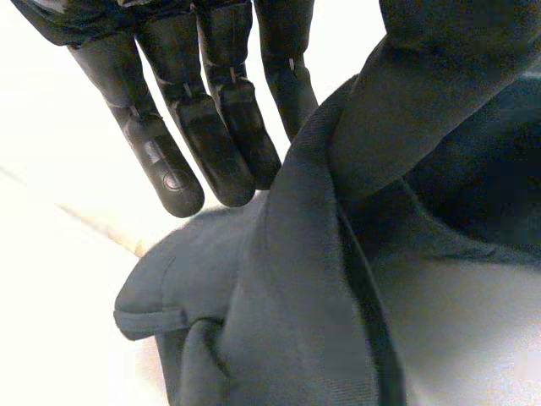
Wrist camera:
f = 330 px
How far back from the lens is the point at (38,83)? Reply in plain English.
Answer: About 41.8 centimeters.
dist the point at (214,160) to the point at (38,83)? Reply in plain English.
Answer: Just about 42.1 centimeters.
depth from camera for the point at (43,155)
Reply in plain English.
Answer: 43.3 centimeters or so.
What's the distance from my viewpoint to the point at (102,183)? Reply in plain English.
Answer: 45.1 centimeters or so.
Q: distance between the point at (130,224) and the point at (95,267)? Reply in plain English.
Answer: Just about 9.6 centimeters.
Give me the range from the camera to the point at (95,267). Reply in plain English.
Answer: Roughly 38.2 centimeters.
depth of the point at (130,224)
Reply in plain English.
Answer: That's 46.6 centimeters.
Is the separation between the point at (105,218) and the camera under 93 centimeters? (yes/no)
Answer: Yes
